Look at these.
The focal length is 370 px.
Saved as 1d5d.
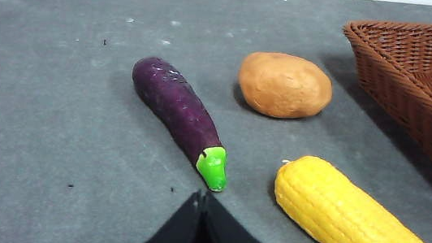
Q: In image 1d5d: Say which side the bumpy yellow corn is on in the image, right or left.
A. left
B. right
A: B
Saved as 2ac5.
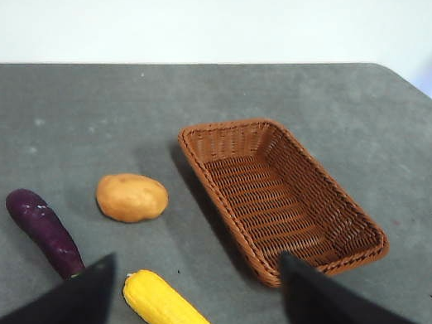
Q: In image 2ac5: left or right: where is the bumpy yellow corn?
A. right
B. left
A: B
